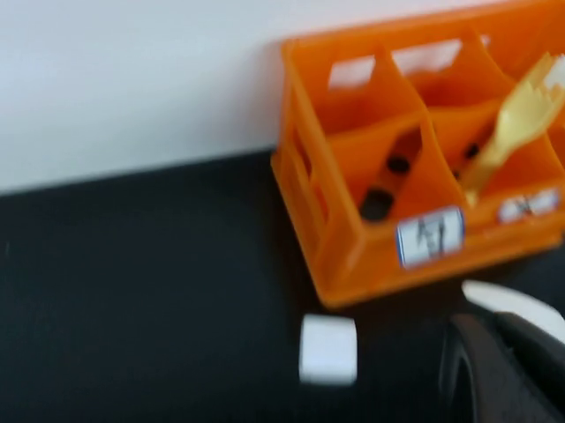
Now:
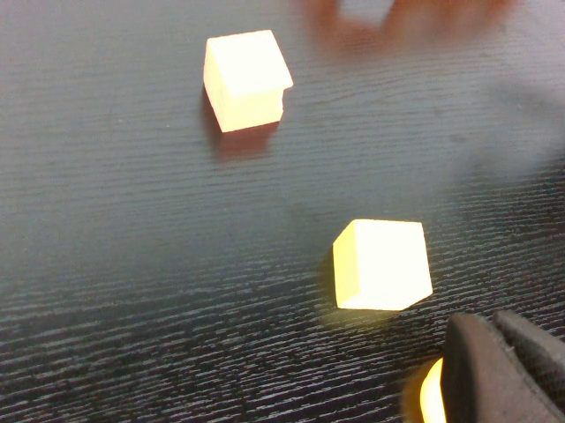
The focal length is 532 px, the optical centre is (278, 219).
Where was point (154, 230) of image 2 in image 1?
out of view
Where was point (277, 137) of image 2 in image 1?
out of view
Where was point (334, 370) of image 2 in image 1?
out of view
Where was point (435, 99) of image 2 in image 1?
out of view
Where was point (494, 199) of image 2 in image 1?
out of view
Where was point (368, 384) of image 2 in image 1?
out of view
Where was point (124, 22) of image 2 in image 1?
out of view
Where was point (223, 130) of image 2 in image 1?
out of view
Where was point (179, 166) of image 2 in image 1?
out of view
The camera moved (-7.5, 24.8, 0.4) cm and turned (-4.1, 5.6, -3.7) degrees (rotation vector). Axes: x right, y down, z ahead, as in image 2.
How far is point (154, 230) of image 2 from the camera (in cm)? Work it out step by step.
Same point in image 1: out of view, so can't triangulate
Estimated depth ~ 28.0 cm
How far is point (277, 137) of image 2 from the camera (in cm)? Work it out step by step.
Same point in image 1: out of view, so can't triangulate
Estimated depth ~ 32.1 cm
